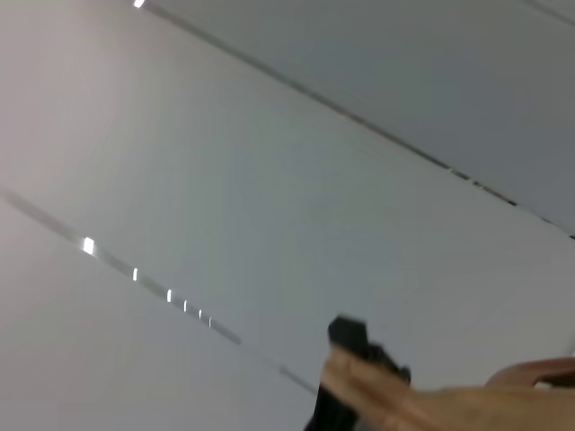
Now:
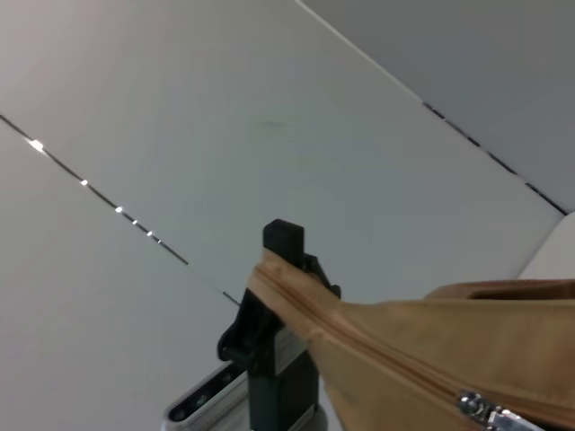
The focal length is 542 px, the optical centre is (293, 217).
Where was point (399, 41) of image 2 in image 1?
[431, 123]
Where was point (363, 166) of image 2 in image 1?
[413, 240]
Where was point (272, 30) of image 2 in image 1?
[311, 127]
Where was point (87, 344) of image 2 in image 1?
out of view
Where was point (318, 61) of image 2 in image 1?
[356, 148]
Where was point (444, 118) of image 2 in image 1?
[485, 185]
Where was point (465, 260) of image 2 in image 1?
[530, 321]
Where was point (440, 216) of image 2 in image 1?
[497, 280]
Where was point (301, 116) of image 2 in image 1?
[347, 200]
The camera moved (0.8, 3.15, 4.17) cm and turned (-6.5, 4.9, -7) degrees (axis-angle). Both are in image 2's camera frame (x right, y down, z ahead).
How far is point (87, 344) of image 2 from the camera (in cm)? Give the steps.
Same point in image 1: out of view, so can't triangulate
Estimated depth ~ 73.9 cm
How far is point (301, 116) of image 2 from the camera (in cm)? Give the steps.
Same point in image 1: (347, 200)
Lens distortion: small
Without the rotation = (347, 200) rotated by (6.5, -4.9, 7) degrees = (306, 142)
Shift in y = 142 - 116 = 26 px
Pixels from centre = 142 - 217 = -75 px
Depth = (focal length * move down - pixels from centre * move ahead) / shift = (542 * 3.15 - (-75) * 4.17) / 26 = (1707.3 - (-312.75)) / 26 = 2020.05 / 26 = 77.7 cm
